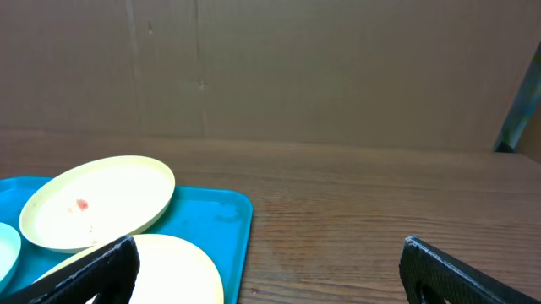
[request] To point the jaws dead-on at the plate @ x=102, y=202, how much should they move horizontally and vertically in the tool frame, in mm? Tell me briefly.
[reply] Move the gripper 240 mm left and 159 mm down.
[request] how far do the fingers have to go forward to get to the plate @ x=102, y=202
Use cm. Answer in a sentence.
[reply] The fingertips would come level with the plate @ x=102, y=202 after a forward move of 25.3 cm.
